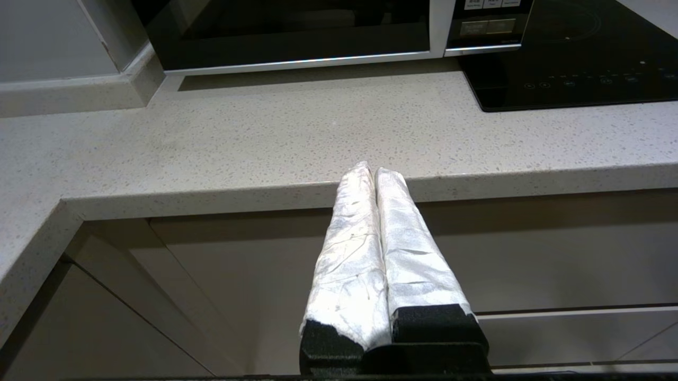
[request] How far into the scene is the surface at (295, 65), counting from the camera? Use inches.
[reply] The depth of the surface at (295, 65) is 18.7 in.
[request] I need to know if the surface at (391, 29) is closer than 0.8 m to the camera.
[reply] yes
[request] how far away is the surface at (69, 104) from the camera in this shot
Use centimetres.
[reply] From the viewpoint of this photo, the surface at (69, 104) is 49.5 cm away.
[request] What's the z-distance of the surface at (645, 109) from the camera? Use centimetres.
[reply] From the viewpoint of this photo, the surface at (645, 109) is 39.4 cm away.
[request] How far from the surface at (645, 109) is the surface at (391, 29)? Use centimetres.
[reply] The distance from the surface at (391, 29) to the surface at (645, 109) is 31.0 cm.
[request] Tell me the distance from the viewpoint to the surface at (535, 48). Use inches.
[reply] Measured from the camera, the surface at (535, 48) is 19.6 in away.
